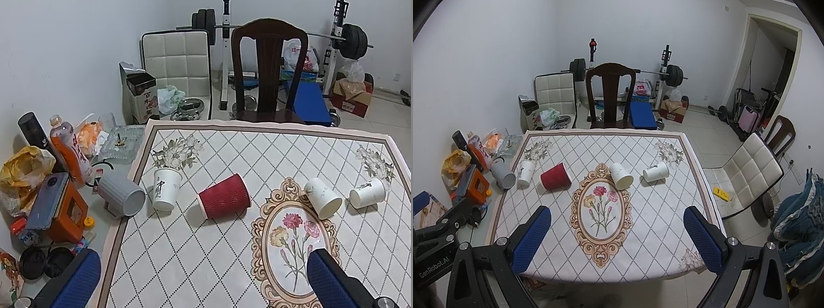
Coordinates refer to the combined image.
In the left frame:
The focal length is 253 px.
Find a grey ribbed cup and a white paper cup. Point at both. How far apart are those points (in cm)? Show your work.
Grey ribbed cup: at (122, 192), depth ≈ 56.0 cm
White paper cup: at (165, 189), depth ≈ 58.6 cm
Difference across the image ≈ 10.1 cm
Depth difference = 58.6 − 56.0 = 2.6 cm
Straight-line distance = √(difference across the image² + depth difference²) = √(10.1² + 2.6²) = 10.4 cm
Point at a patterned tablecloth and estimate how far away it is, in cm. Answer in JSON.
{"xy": [201, 268], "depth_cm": 51.2}
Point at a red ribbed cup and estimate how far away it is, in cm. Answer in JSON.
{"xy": [224, 197], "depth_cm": 54.9}
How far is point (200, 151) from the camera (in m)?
0.742
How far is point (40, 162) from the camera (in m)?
0.532
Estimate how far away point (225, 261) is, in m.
0.519
